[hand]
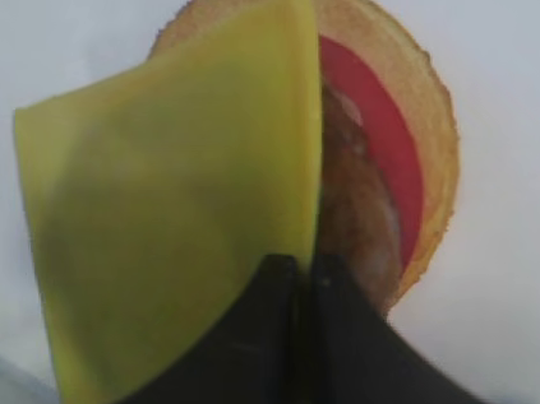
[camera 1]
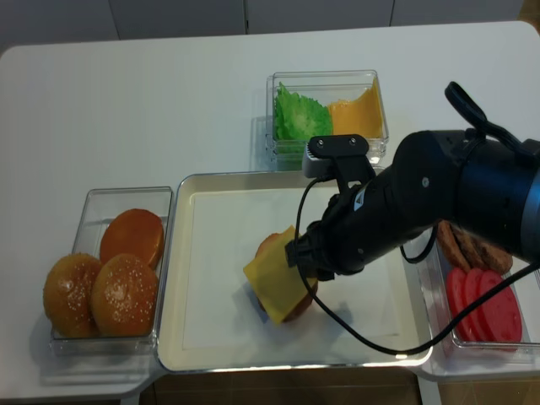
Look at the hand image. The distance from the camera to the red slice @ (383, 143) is 14.1 centimetres.
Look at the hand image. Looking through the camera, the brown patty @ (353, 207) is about 13.4 centimetres away.
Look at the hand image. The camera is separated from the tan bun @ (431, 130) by 14.8 centimetres.
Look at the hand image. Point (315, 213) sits 12.9 centimetres from the camera.
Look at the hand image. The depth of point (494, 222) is 16.0 centimetres.
